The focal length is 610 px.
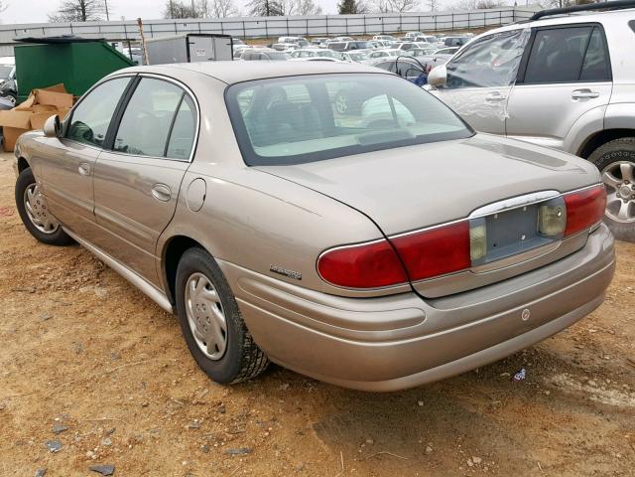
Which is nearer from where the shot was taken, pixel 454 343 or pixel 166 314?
pixel 454 343

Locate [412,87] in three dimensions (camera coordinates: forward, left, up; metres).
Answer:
(3.59, -0.56, 0.88)

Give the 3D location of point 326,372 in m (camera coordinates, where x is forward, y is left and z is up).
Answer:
(2.29, -0.04, -0.50)

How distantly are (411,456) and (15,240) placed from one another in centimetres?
444

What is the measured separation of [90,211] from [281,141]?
1652mm

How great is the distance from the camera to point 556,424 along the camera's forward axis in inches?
104

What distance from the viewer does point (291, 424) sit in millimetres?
2717

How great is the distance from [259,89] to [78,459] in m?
1.87

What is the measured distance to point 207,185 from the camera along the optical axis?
2.71m

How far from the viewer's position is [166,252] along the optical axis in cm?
312

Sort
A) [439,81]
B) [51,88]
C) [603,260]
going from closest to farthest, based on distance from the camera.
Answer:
[603,260] → [439,81] → [51,88]

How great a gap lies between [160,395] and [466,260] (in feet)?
5.41

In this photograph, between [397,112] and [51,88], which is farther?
[51,88]

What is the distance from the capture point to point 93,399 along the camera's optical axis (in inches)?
116

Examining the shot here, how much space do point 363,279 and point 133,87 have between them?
2240 mm

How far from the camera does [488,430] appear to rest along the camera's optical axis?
262 centimetres

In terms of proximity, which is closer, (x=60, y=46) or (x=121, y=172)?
(x=121, y=172)

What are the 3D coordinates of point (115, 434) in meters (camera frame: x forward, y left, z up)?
(2.68, 0.88, -0.86)

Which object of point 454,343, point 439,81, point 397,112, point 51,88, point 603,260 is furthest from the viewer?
point 51,88

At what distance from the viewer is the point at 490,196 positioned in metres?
2.31

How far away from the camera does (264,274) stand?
2.38m

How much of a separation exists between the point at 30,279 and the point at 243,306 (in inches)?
107

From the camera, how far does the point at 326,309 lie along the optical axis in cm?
217
